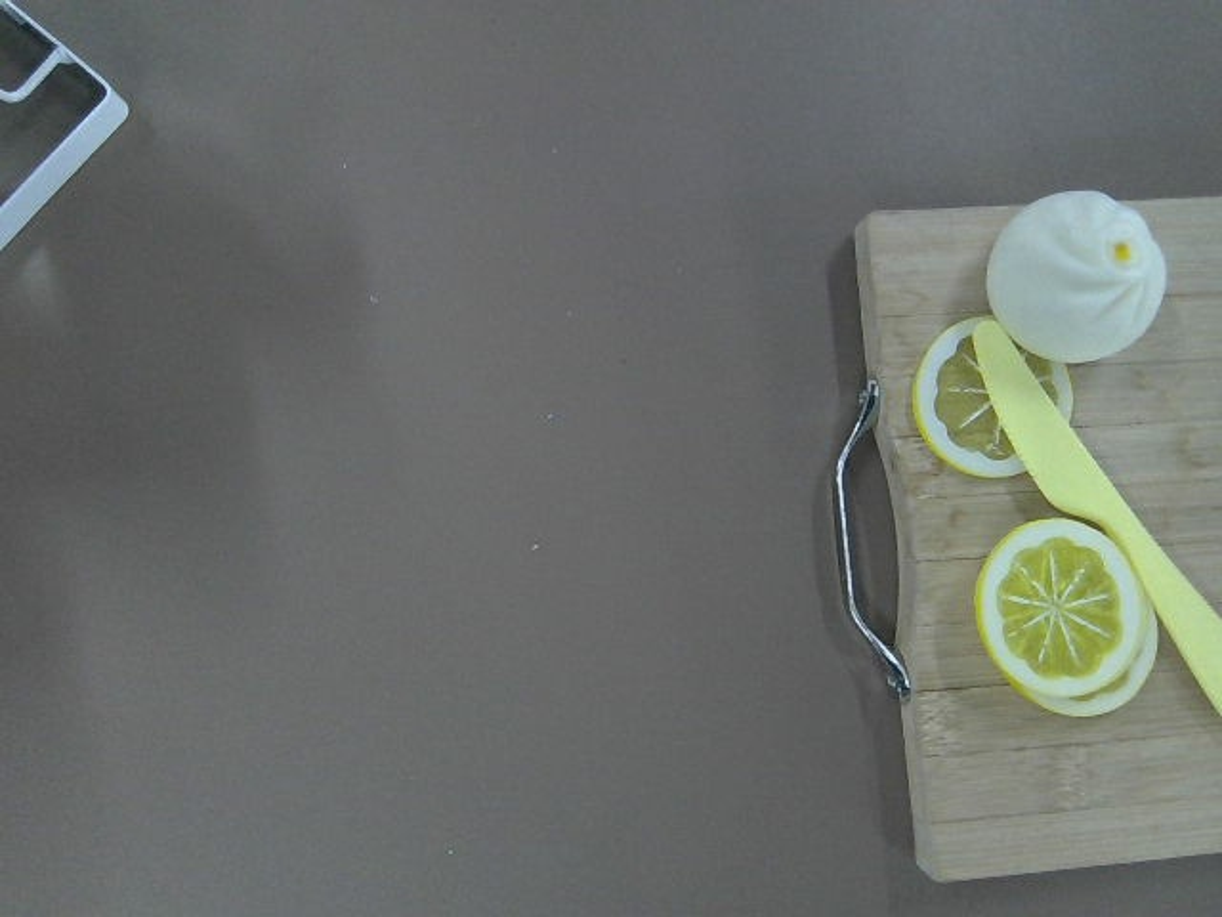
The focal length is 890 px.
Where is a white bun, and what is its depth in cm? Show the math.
Position in the image: (1077, 272)
Edge pixels: (996, 237), (1155, 316)
Apparent size = sqrt((1155 - 996)^2 + (316 - 237)^2) = 178 px
Physical size: about 5.8 cm
Depth = focal length * physical size / apparent size = 890 * 5.8 / 178 = 29.0 cm
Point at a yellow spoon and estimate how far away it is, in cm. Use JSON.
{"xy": [1089, 497], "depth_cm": 31.0}
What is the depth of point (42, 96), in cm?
32.8
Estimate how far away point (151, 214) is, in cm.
33.0
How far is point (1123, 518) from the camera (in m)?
0.309
